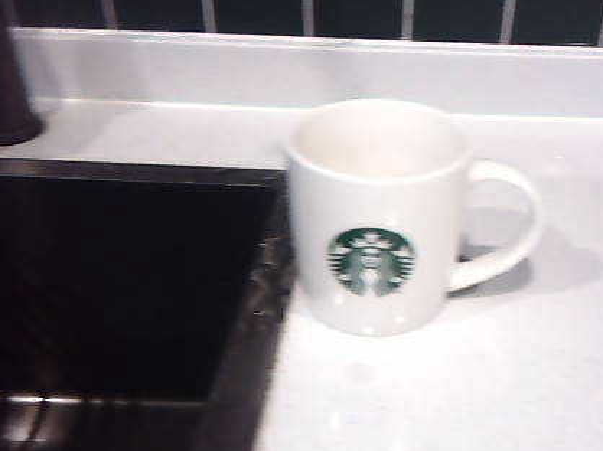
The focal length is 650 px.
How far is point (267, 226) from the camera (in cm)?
39.7
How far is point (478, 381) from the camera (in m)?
0.30
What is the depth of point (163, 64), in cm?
52.8
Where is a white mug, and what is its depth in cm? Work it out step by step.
Pixel: (362, 288)
Edges: (291, 228), (537, 193)
Apparent size = √((537 - 291)² + (228 - 193)²) = 248 px
Actual size ≈ 11.8 cm
Depth = focal length · actual size / apparent size = 650 · 11.8 / 248 = 30.9 cm
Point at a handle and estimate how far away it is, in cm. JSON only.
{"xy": [501, 260], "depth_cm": 33.3}
